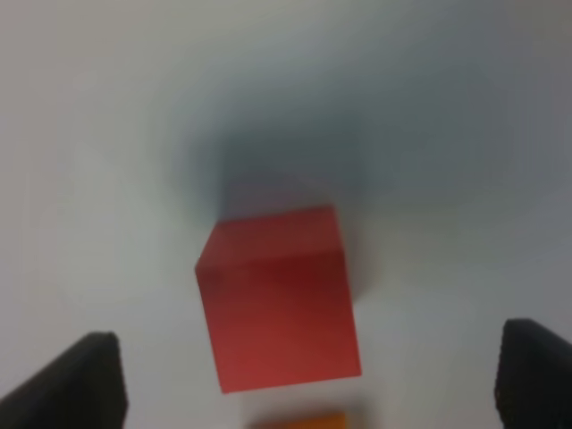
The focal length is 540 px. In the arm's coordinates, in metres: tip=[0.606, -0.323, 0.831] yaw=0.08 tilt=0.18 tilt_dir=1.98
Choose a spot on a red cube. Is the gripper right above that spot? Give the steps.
Red cube: pixel (278, 299)
Spot straight below the gripper: (299, 299)
Offset right in the picture ~ -0.006 m
Offset up in the picture ~ -0.001 m
Picture right, in the arm's axes = (cos(yaw), sin(yaw)) = (cos(0.08), sin(0.08)) = (0.997, 0.080)
Picture up, in the arm's axes = (-sin(yaw), cos(yaw)) = (-0.080, 0.997)
Move = offset right * picture right + offset up * picture up = -0.006 * (0.997, 0.080) + (-0.001) * (-0.080, 0.997) = (-0.006, -0.001) m
New position = tip + move = (0.606, -0.323) + (-0.006, -0.001) = (0.600, -0.324) m
Length of the move = sqrt((-0.006)**2 + (-0.001)**2) = 0.006 m
Lined up (within 0.02 m)? 0.006 < 0.02, so yes
